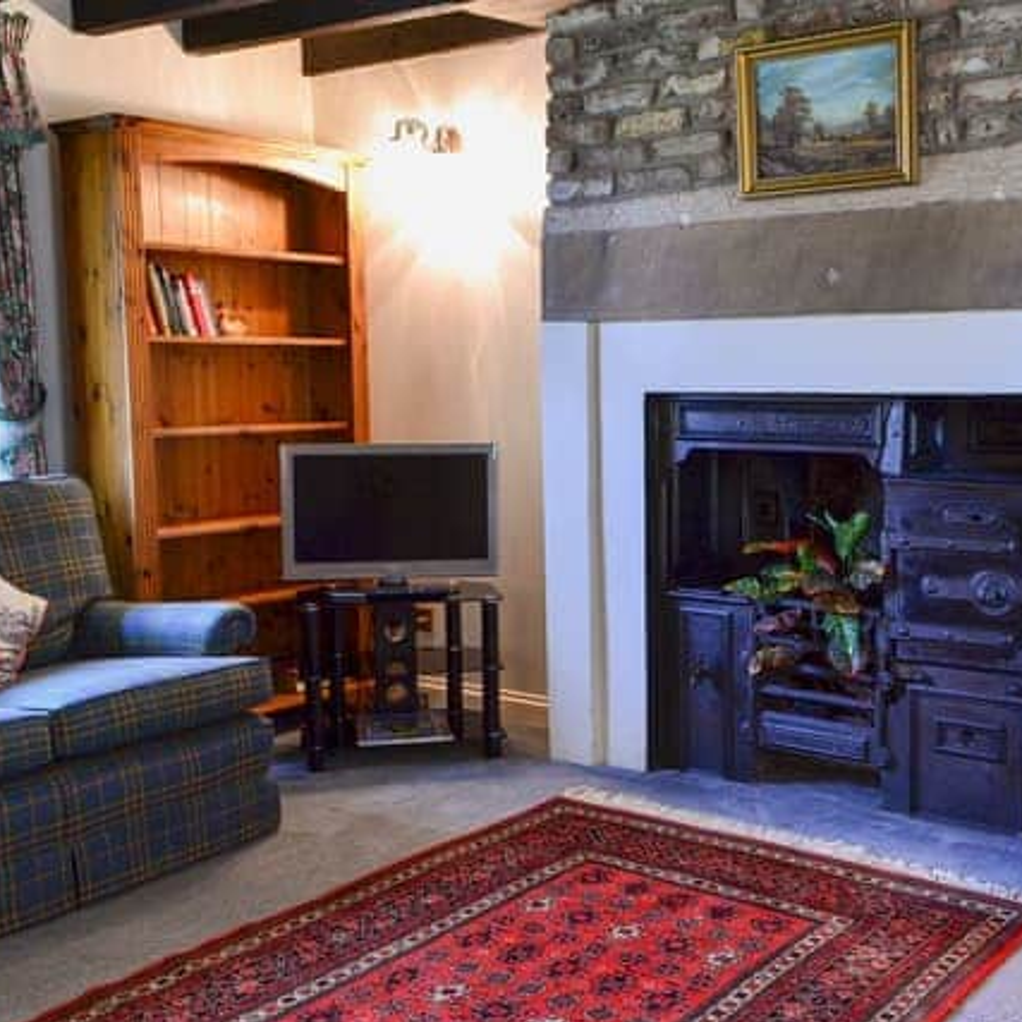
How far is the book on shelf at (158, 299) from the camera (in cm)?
498.0
